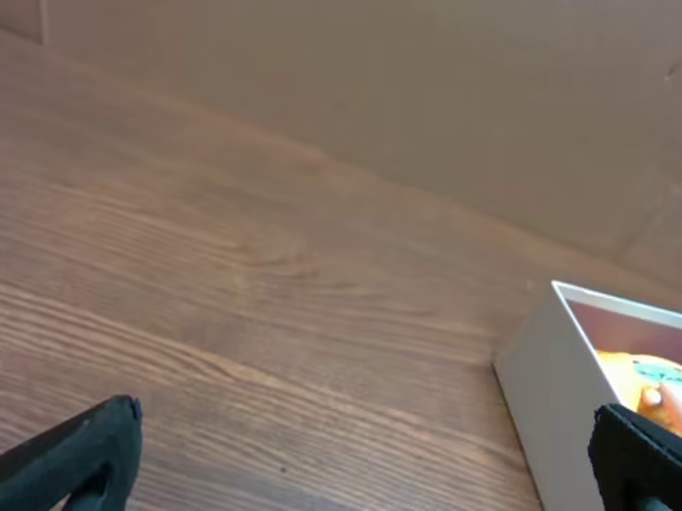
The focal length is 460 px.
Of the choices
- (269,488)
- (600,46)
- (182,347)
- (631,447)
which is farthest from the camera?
(600,46)

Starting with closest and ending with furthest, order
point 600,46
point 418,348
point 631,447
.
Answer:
point 631,447 < point 418,348 < point 600,46

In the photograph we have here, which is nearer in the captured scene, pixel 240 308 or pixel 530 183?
pixel 240 308

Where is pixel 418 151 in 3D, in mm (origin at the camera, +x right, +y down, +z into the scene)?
(101, -135, 593)

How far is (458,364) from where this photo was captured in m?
0.368

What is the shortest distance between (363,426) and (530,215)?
0.436m

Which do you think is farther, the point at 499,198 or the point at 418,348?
the point at 499,198

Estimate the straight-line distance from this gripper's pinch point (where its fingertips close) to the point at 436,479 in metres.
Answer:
0.218

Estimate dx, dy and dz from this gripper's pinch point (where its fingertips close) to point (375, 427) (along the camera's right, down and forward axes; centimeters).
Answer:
(1.8, 7.7, 20.2)

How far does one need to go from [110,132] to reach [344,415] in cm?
37.8

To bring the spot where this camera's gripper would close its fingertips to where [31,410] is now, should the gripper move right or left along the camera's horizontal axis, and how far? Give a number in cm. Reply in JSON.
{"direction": "left", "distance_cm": 16.2}

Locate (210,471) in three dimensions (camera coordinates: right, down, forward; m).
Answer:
(-0.068, 0.113, 0.244)

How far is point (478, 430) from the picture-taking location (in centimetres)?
31.9

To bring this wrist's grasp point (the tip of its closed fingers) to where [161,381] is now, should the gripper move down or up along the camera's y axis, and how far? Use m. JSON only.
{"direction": "down", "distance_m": 0.040}

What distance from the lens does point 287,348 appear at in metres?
0.327

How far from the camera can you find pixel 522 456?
313mm

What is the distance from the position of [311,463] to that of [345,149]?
431 millimetres

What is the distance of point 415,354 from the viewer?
362 mm

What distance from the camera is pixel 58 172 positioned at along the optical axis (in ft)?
1.330

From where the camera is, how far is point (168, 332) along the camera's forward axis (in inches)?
12.07

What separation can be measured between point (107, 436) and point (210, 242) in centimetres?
31.9

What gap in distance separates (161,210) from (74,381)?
0.593ft

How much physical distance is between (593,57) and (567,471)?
0.448m

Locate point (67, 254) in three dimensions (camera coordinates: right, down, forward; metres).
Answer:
(-0.191, 0.000, 0.334)

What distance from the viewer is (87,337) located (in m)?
0.287

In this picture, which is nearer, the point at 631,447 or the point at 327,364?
the point at 631,447

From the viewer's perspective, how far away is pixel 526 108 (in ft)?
1.779
